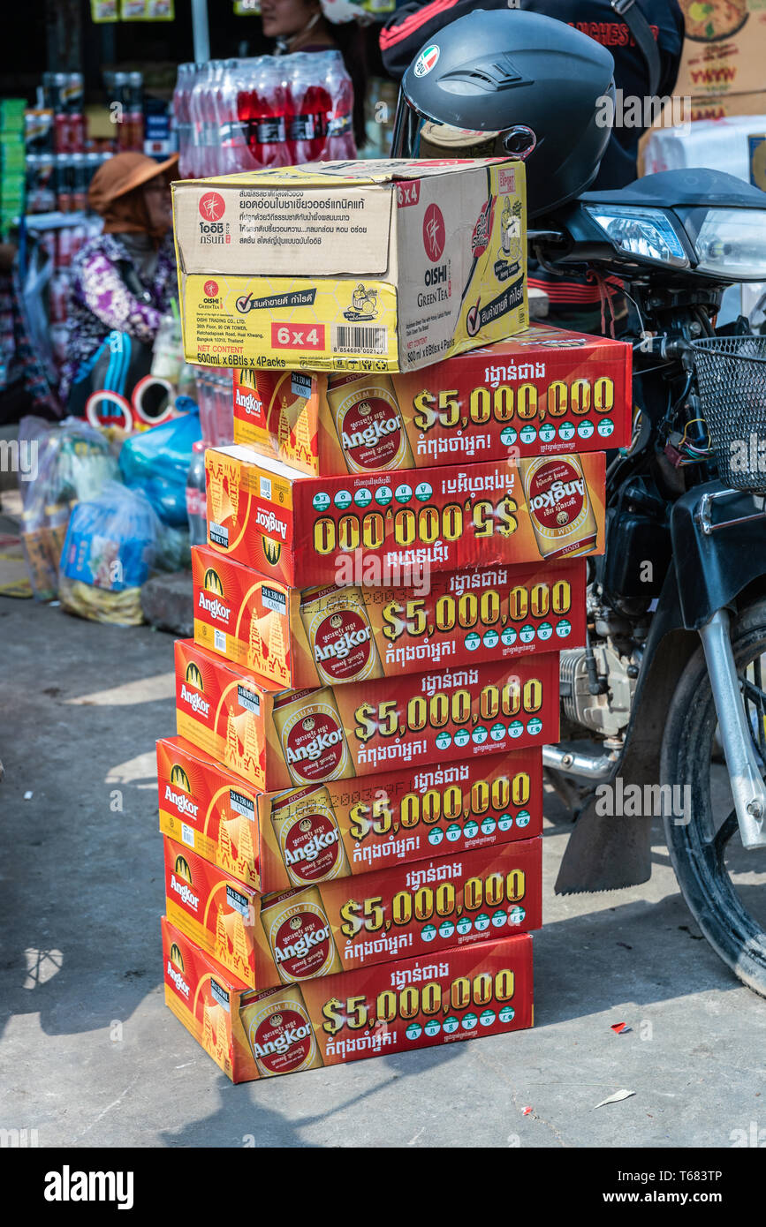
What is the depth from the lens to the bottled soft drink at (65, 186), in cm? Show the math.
Edge pixels: (64, 154), (64, 212)
Physical size parallel to the image plane ≈ 33.8 cm
Apparent size = 212 - 154 = 58 px
Focal length ≈ 1410 px
Distance = focal length × physical size / apparent size = 1410 × 33.8 / 58 = 821.7 cm
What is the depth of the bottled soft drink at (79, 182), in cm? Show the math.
Edge pixels: (79, 153), (80, 210)
Physical size parallel to the image plane ≈ 32.8 cm
Apparent size = √((80 - 79)² + (210 - 153)²) = 57 px
Distance = focal length × physical size / apparent size = 1410 × 32.8 / 57 = 811.4 cm
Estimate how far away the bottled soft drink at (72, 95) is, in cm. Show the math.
Edge pixels: (71, 72), (75, 113)
Physical size parallel to the image plane ≈ 23.6 cm
Apparent size = √((75 - 71)² + (113 - 72)²) = 41 px
Distance = focal length × physical size / apparent size = 1410 × 23.6 / 41 = 811.6 cm
